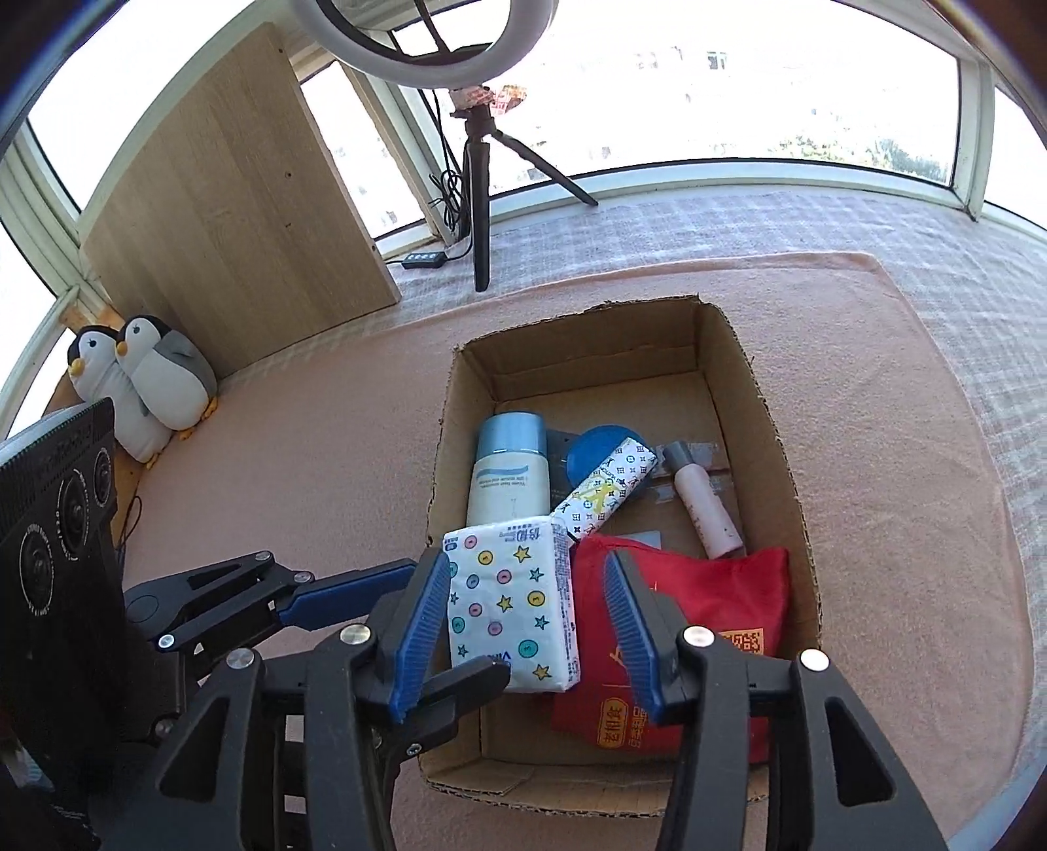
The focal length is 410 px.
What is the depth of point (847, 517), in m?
0.18
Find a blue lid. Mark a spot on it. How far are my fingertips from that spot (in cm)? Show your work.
Where the fingertips would meet: pixel (528, 565), depth ~ 12.9 cm
Blue lid: pixel (517, 429), depth ~ 23.7 cm
Ahead = object depth - fingertip depth = 23.7 - 12.9 = 10.8 cm
Right of the fingertips ~ -0.6 cm
Down from the fingertips ~ -5.1 cm
Distance = sqrt(ahead**2 + right**2 + down**2) = sqrt(10.8**2 + (-0.6)**2 + (-5.1)**2) = 12.0 cm
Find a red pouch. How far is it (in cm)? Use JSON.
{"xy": [739, 598], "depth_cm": 14.9}
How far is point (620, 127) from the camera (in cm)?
37.9
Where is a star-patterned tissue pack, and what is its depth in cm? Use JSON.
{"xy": [510, 607], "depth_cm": 15.7}
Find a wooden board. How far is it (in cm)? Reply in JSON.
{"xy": [230, 232], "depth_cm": 34.5}
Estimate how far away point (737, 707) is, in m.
0.05
